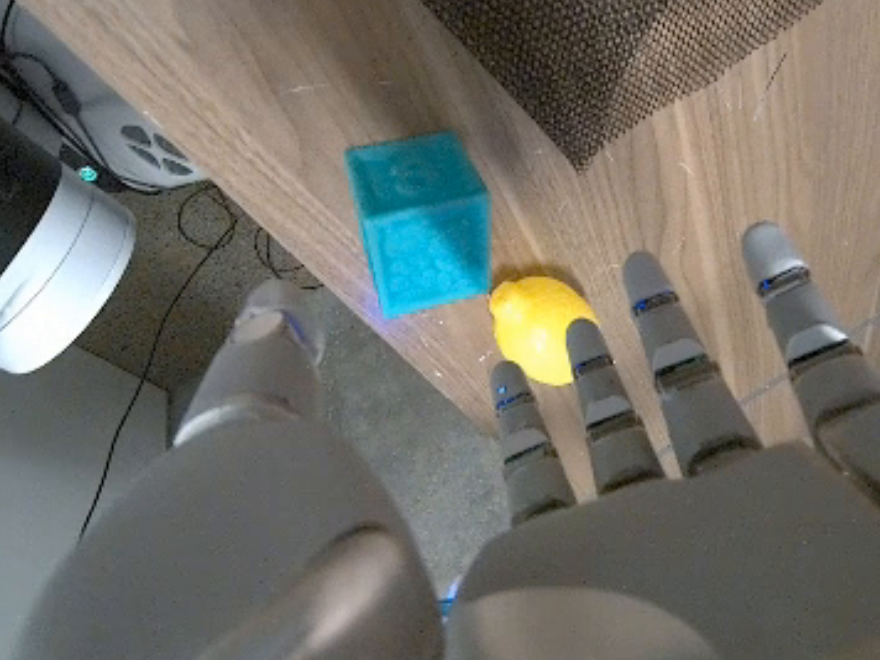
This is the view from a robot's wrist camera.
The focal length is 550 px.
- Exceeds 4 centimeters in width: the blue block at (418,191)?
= Yes
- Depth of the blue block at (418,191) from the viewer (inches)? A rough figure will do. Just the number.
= 10
